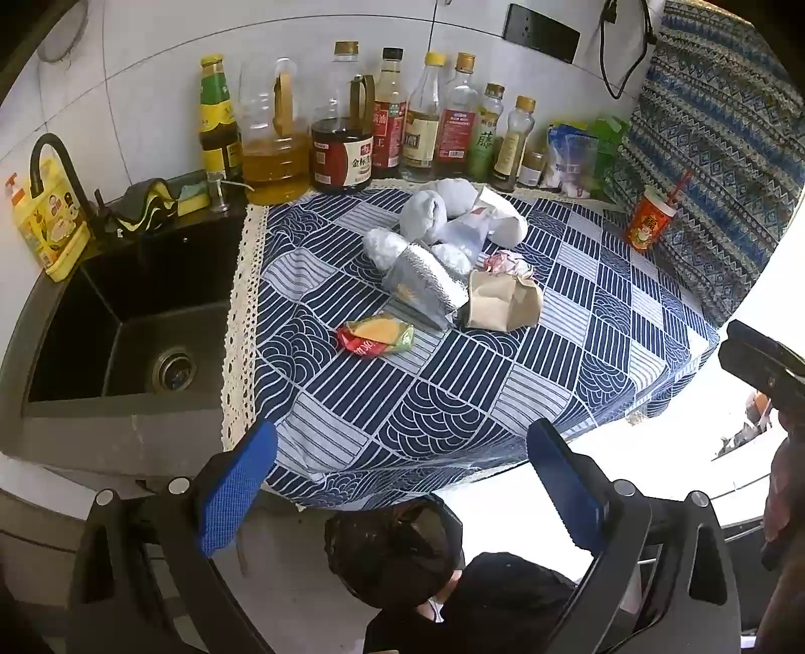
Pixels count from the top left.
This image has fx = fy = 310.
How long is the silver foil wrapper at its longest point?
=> 7.7 cm.
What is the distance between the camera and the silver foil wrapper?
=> 29.1 cm.
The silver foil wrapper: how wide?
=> 5.1 cm.
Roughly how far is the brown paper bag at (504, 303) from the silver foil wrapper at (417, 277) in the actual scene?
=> 9.5 cm.
